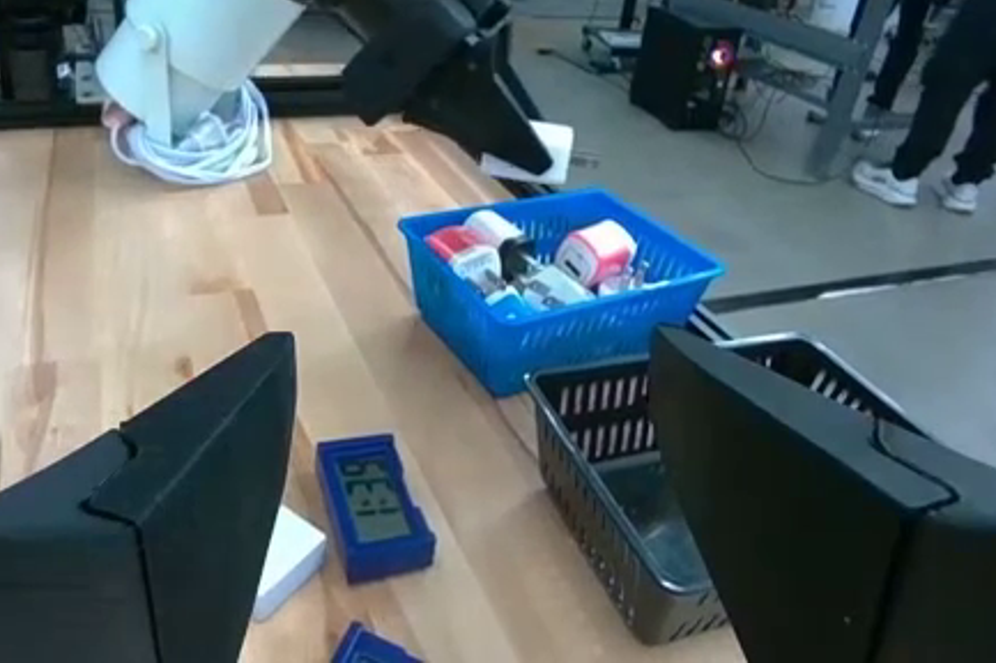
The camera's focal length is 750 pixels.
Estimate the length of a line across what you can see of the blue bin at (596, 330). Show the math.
Real span: about 16.2 cm
Edges: (422, 314), (703, 252)
Span in pixels = sqrt((703 - 422)^2 + (314 - 252)^2) = 288 px
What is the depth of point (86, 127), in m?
0.682
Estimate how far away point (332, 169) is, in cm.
64.3
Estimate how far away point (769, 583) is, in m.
0.077
